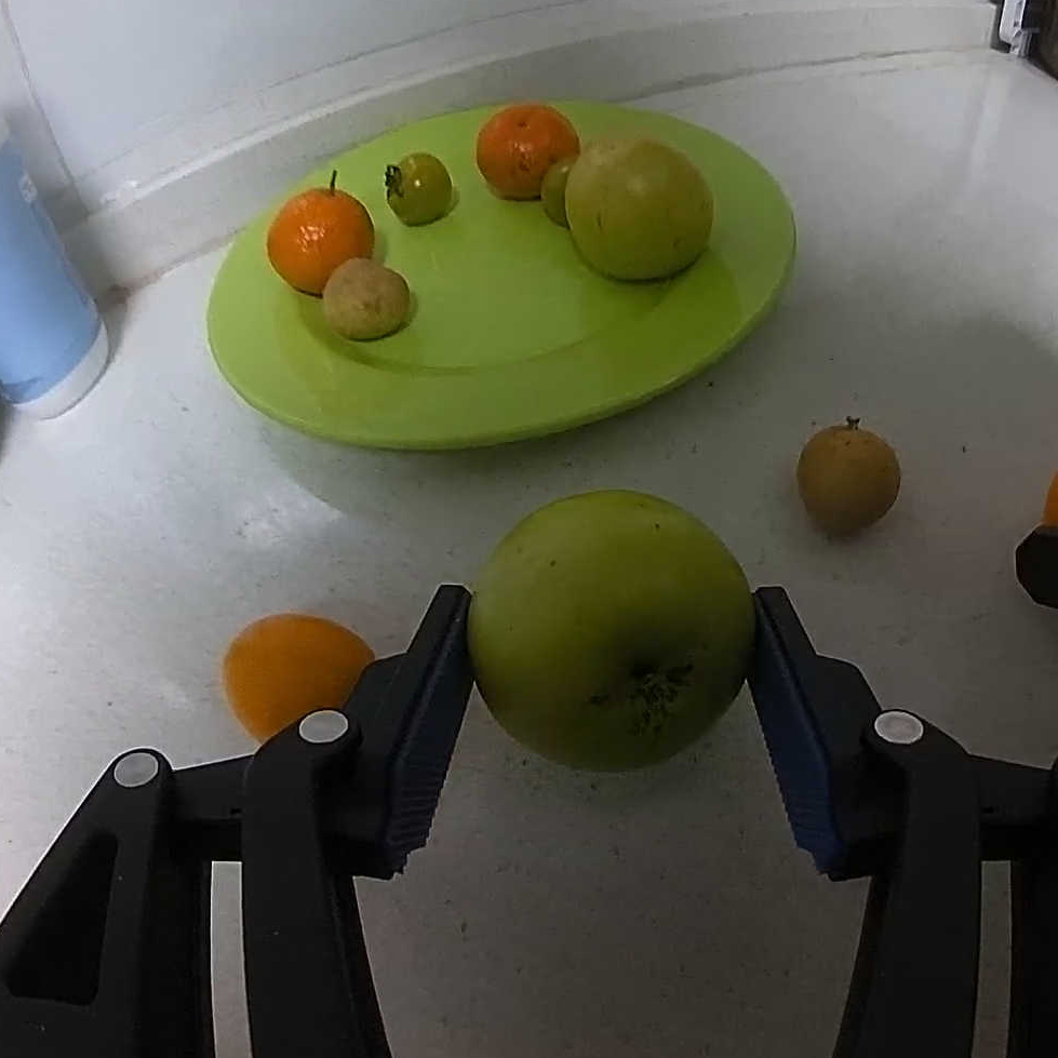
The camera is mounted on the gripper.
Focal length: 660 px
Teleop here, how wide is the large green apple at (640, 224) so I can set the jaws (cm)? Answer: ~5.0 centimetres
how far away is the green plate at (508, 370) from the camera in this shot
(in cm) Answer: ~19.3 centimetres
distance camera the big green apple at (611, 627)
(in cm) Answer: ~9.3 centimetres
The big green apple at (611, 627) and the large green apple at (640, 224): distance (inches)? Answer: ~5.6 inches
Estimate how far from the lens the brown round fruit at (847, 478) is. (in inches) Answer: ~5.9 inches
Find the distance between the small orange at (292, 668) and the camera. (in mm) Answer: ~116 millimetres
